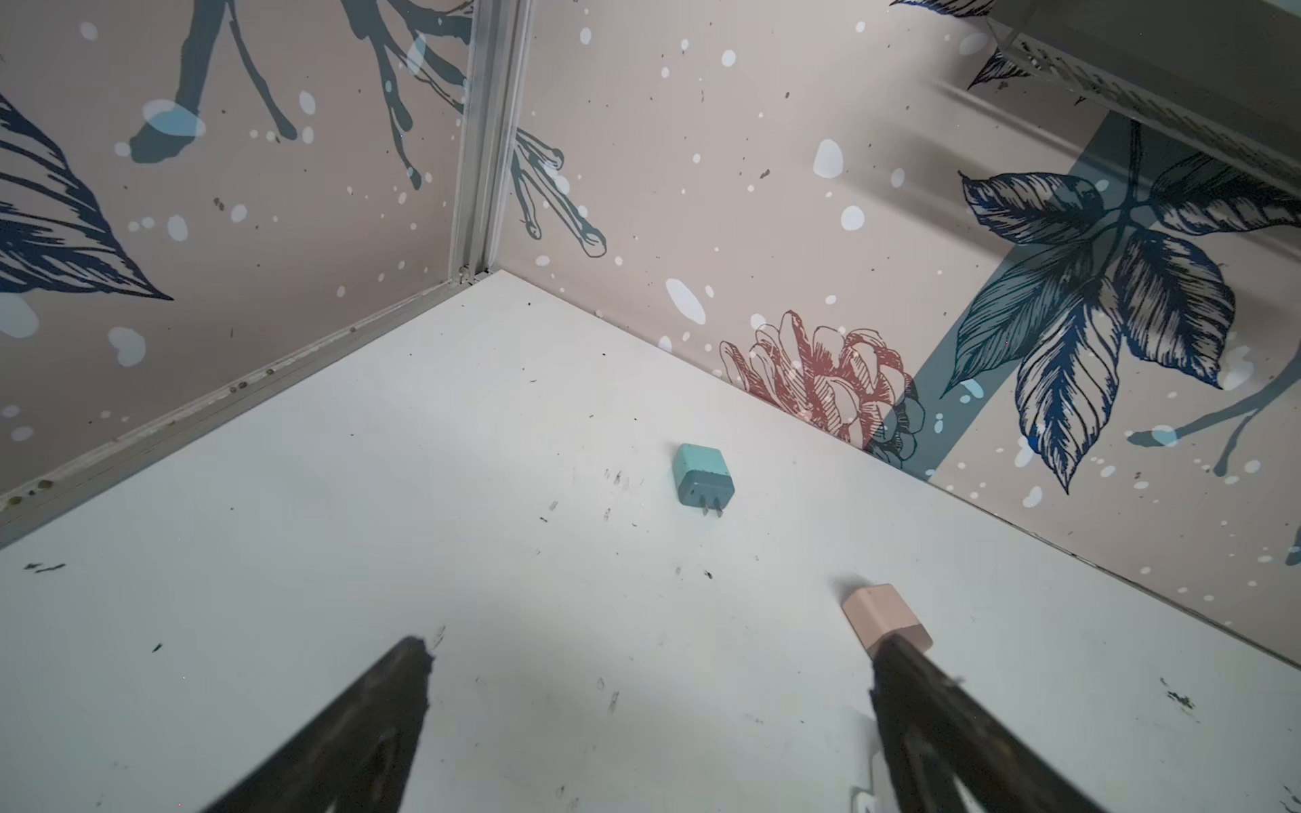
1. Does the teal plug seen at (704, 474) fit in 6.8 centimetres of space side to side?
Yes.
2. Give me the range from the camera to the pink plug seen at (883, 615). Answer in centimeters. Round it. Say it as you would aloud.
Thirty-two centimetres.
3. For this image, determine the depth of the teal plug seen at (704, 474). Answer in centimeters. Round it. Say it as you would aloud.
Thirty-seven centimetres.
